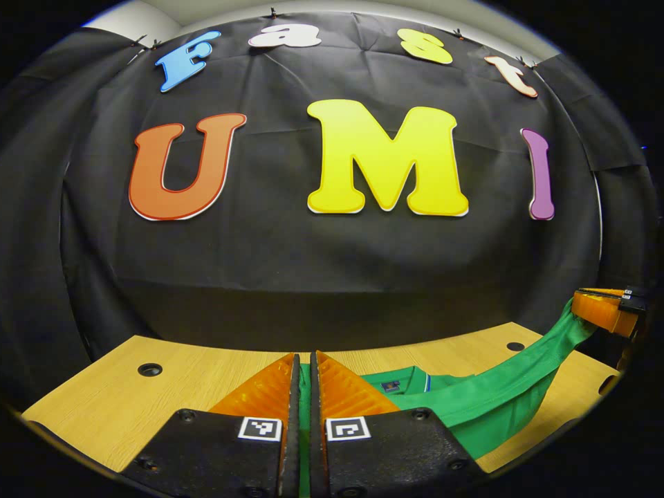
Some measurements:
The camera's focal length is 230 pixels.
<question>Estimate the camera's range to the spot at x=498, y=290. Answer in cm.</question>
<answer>The camera is 47.9 cm from the spot at x=498, y=290.</answer>
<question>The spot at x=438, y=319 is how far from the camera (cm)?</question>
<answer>Somewhere near 45.0 cm.</answer>
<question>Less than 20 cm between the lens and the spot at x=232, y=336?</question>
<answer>No.</answer>
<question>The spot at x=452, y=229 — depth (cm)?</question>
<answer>Estimated at 42.3 cm.</answer>
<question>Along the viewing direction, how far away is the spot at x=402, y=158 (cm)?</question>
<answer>Roughly 40.3 cm from the viewpoint.</answer>
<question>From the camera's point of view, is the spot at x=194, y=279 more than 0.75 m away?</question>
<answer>No.</answer>
